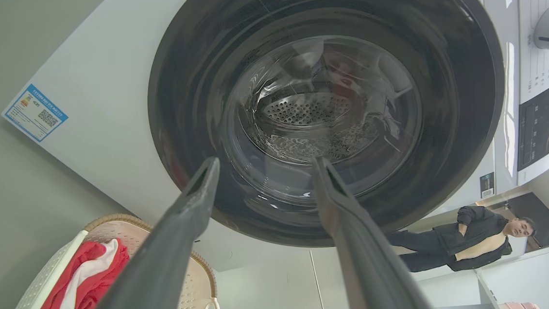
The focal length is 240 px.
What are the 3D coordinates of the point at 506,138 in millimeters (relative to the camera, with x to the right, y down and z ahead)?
(359, -24, 367)

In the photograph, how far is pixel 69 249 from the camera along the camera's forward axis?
0.308 meters

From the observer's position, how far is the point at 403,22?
0.265m

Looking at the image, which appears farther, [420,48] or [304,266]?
[304,266]

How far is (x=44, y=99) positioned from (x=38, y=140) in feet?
0.351

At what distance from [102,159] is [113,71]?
0.639 ft

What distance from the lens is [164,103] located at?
1.057 feet

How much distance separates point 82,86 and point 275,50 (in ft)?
0.974

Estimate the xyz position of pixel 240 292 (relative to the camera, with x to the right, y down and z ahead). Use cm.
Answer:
(-11.6, 47.5, 79.9)

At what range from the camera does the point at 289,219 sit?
47.6 cm

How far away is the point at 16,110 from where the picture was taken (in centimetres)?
37.3

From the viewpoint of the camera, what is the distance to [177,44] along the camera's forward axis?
28.0 centimetres

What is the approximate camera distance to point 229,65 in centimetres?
31.6

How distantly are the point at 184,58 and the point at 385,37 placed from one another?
24.4cm

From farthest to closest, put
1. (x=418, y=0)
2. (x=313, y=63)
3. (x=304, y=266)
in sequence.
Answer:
(x=304, y=266), (x=313, y=63), (x=418, y=0)

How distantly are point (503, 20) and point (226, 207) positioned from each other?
47.8cm

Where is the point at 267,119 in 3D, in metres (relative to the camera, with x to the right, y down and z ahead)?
(-0.011, -0.061, 0.417)

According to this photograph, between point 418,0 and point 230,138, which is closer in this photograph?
point 418,0

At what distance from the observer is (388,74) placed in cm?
32.6

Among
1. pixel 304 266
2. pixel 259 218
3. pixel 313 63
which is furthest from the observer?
pixel 304 266

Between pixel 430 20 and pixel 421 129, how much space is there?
153 mm

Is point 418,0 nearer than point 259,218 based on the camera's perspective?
Yes

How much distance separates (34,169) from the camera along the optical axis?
0.403 m
